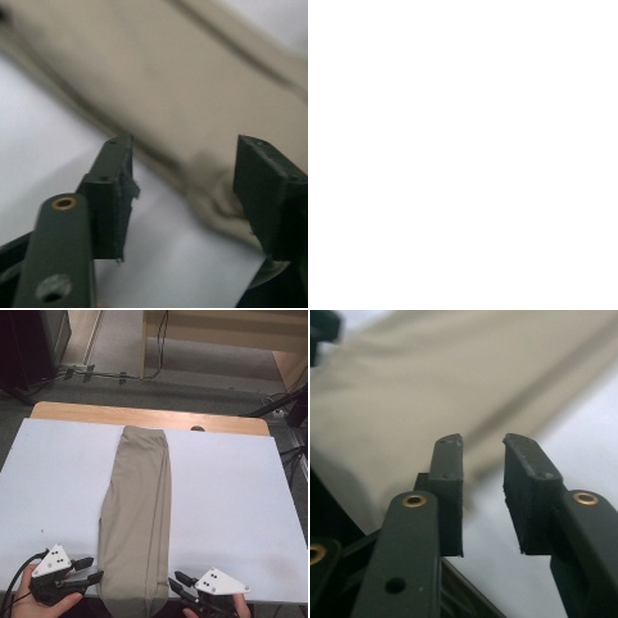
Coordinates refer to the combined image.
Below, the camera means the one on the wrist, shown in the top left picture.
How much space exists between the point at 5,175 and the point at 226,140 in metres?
0.101

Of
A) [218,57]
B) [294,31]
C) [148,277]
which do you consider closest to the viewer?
[148,277]

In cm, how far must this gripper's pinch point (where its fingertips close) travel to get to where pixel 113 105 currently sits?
3.9

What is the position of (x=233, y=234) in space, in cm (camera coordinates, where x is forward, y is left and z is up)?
(10.6, -3.0, -3.1)

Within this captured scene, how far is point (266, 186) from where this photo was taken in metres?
0.080

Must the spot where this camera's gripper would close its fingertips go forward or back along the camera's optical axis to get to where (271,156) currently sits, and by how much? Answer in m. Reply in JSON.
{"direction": "back", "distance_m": 0.027}

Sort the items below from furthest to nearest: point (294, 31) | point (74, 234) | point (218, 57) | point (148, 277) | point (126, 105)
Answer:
point (294, 31)
point (218, 57)
point (126, 105)
point (148, 277)
point (74, 234)

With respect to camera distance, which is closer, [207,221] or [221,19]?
[207,221]

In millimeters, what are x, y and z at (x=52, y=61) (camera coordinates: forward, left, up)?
(136, 50, 45)

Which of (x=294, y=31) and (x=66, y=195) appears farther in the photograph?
(x=294, y=31)

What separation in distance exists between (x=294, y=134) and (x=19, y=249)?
155 millimetres

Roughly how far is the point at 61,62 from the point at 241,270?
12.5cm

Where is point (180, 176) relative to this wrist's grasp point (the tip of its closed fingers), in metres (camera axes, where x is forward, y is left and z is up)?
(0.004, 0.000, -0.007)

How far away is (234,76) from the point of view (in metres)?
0.179

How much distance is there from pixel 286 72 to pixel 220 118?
0.258ft

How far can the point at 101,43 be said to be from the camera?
6.11 inches

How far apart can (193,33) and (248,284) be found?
158mm

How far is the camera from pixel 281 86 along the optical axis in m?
0.185

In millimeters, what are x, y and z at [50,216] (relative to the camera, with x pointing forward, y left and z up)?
(63, 23, -14)

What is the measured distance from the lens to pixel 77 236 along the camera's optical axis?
0.057 meters

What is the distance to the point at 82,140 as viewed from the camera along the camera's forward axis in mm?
116

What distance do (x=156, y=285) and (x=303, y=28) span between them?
0.856 feet

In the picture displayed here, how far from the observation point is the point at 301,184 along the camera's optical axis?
0.071 metres

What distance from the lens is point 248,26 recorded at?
8.43 inches

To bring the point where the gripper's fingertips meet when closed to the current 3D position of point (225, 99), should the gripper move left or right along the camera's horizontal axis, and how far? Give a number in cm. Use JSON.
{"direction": "right", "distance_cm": 3.1}

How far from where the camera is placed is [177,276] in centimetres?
10.8

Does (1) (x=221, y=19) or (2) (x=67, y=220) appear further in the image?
(1) (x=221, y=19)
